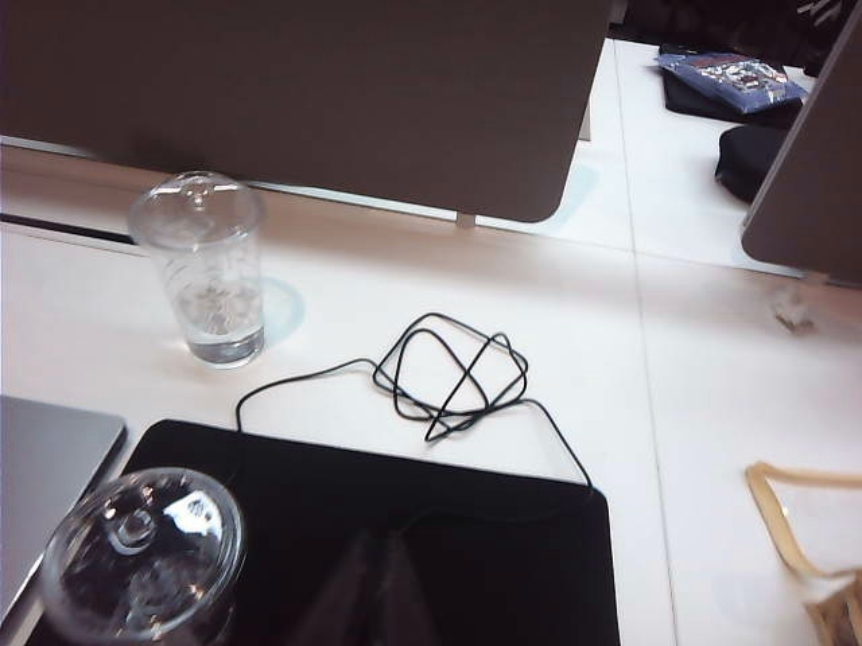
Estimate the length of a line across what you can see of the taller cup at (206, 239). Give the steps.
Physical size ≈ 16.2 cm
Opposite edges: (174, 176), (262, 347)
Size in pixels = √((262 - 174)² + (347 - 176)²) = 192 px
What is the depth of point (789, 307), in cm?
64.8
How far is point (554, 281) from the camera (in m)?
0.665
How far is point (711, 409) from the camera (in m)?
0.552
